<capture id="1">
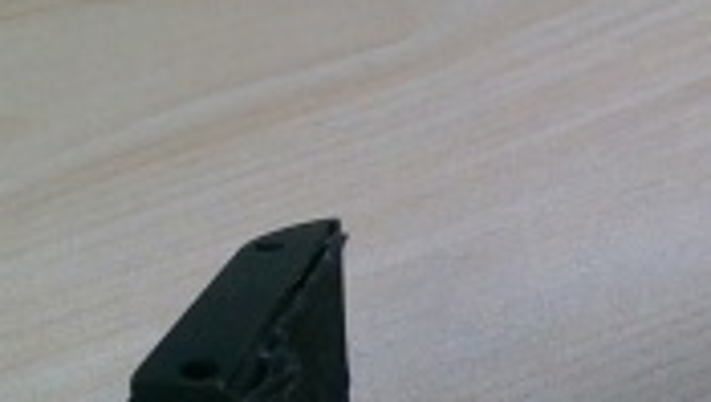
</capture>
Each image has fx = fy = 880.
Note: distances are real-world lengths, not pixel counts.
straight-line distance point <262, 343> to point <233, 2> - 118 mm
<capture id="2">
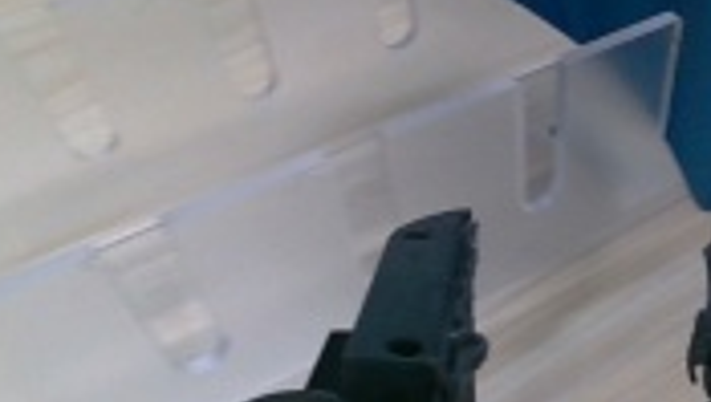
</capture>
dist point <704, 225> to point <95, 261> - 148 mm
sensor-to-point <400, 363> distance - 77 mm
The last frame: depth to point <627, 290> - 206 mm
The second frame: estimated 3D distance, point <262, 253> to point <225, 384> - 35 mm
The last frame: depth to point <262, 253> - 158 mm
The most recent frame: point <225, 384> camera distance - 179 mm
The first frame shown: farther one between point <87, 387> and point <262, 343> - Point <87, 387>
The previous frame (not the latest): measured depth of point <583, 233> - 141 mm
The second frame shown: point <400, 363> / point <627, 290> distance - 144 mm
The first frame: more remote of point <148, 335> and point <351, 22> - Point <351, 22>
